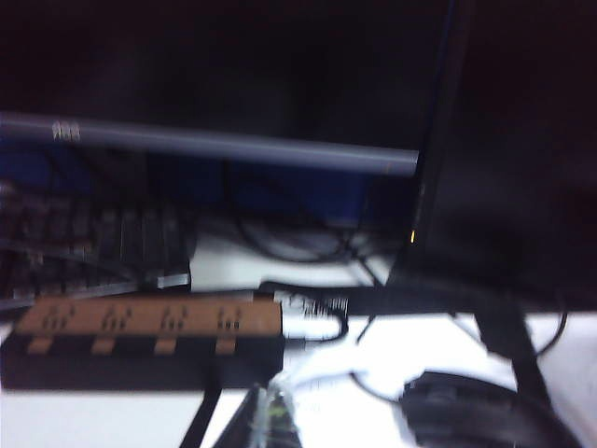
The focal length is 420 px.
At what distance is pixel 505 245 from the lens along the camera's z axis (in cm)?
42.2

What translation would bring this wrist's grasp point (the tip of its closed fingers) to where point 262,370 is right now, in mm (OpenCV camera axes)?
(-21, 69, 209)

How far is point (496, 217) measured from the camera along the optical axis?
41.2 centimetres

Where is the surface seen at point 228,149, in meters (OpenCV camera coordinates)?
(-0.067, -0.065, 0.377)

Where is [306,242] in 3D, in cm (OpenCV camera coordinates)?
(0.3, 2.4, 52.3)

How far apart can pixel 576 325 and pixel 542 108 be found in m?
0.200

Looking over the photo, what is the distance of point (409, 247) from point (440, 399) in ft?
0.615

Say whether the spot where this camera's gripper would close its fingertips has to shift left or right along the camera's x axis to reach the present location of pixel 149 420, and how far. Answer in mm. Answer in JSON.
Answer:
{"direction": "left", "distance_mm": 94}

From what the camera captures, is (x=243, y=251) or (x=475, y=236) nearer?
(x=475, y=236)

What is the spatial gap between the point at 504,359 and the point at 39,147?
568mm

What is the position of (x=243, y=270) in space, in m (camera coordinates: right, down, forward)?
(-0.065, 0.052, 0.459)

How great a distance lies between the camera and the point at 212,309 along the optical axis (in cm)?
34.4

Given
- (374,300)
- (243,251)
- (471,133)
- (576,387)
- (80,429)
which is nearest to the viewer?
(80,429)

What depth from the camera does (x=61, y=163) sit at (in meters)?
0.543

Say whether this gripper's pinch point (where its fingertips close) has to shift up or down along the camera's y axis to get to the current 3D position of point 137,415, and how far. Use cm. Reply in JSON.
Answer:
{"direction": "down", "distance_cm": 9.3}

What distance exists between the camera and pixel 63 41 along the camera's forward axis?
1.125 ft

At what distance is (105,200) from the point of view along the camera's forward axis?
459 mm

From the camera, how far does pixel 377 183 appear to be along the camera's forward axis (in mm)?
555

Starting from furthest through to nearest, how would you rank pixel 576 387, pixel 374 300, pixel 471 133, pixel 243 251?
pixel 243 251, pixel 374 300, pixel 471 133, pixel 576 387

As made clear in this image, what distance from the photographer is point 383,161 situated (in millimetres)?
380

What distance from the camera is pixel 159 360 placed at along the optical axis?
0.963 feet

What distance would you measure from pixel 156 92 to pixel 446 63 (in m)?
0.242

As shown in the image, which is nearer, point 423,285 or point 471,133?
point 471,133

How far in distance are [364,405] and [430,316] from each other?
0.412 feet

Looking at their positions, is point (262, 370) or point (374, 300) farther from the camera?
point (374, 300)

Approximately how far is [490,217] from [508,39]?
0.159 m

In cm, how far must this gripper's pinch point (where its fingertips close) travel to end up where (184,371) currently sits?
22.6
